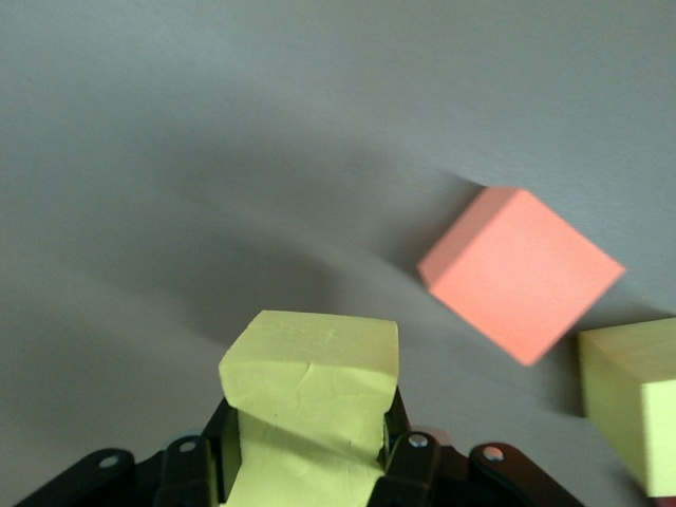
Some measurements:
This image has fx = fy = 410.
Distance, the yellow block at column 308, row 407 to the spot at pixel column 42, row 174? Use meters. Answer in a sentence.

The direct distance between the yellow block at column 308, row 407 and the spot at pixel column 42, row 174 works out to 0.244 m.

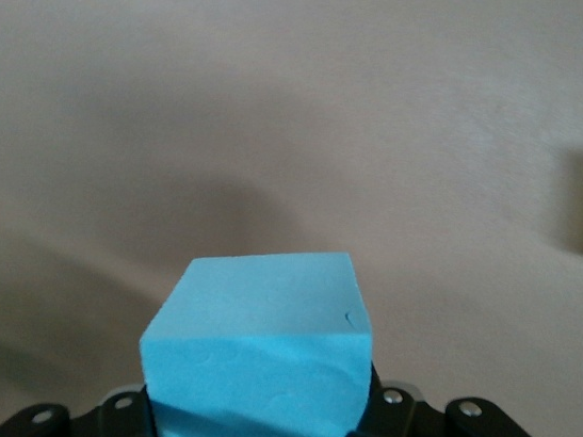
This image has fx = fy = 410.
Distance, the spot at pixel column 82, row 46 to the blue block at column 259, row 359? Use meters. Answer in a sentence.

The direct distance between the spot at pixel column 82, row 46 and the blue block at column 259, row 359 works out to 0.236 m.

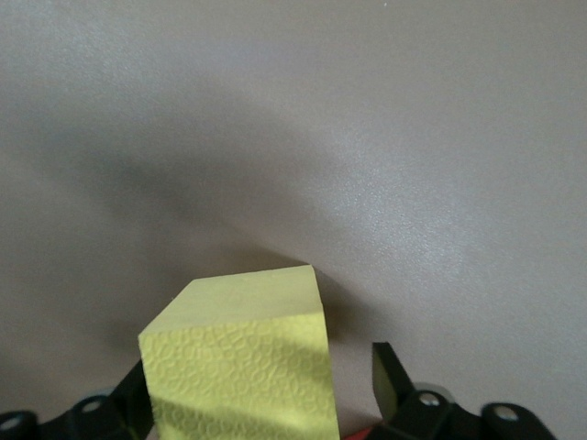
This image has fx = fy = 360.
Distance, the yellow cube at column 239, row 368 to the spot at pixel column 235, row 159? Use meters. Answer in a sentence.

The direct distance between the yellow cube at column 239, row 368 and the spot at pixel column 235, row 159 works out to 0.095 m.

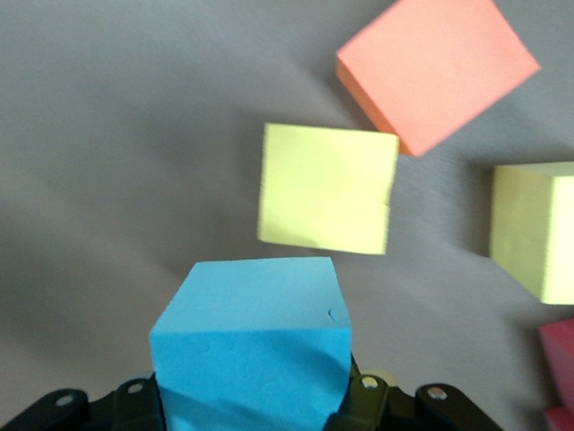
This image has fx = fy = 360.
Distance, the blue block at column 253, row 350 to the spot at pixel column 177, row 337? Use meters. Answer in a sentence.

The direct distance between the blue block at column 253, row 350 and the spot at pixel column 177, row 337 works out to 0.022 m.

